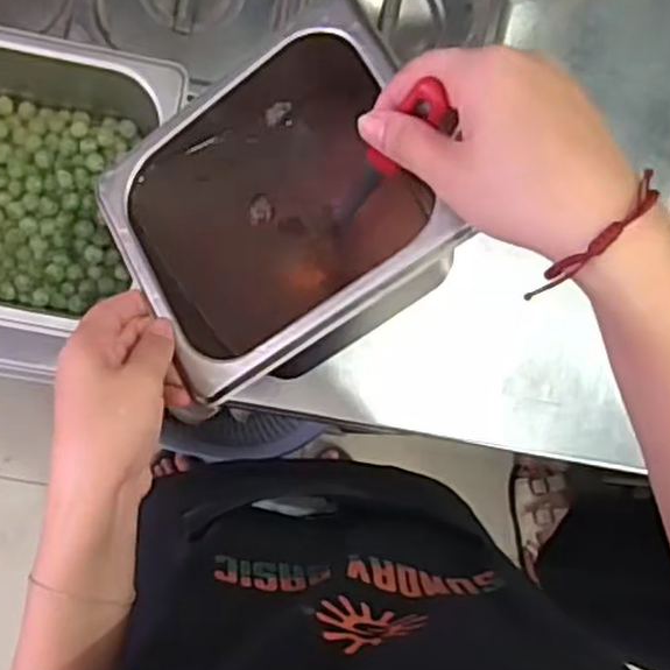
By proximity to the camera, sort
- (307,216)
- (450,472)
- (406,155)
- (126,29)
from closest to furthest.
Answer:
(406,155), (307,216), (126,29), (450,472)

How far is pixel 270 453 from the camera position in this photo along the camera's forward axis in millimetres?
1064

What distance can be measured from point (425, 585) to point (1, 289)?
1.086 feet

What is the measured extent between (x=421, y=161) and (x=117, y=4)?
0.344 m

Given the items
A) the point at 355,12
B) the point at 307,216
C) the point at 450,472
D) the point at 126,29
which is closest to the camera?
the point at 355,12

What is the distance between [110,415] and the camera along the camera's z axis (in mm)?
357

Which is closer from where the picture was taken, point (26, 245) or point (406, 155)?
point (406, 155)

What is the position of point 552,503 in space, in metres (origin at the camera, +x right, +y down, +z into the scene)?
(0.375, 0.301, 1.397)

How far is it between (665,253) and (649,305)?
0.064ft

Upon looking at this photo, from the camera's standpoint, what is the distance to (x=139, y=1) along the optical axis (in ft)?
1.970

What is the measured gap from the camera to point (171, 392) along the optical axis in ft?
1.359

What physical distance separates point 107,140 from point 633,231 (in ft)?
1.162

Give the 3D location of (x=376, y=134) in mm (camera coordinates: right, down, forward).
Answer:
(17, -87, 381)

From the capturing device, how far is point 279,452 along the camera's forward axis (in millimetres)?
1072

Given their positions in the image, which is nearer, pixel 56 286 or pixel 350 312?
pixel 350 312

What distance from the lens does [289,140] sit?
48.0 cm

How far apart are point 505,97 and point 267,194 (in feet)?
0.574

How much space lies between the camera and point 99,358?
0.380 m

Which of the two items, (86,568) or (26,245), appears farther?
(26,245)

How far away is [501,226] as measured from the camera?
0.336 m

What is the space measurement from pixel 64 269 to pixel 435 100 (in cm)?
27.5

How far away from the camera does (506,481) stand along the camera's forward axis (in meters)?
1.458

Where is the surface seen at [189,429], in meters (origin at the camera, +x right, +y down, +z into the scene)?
(-0.200, 0.131, 1.055)
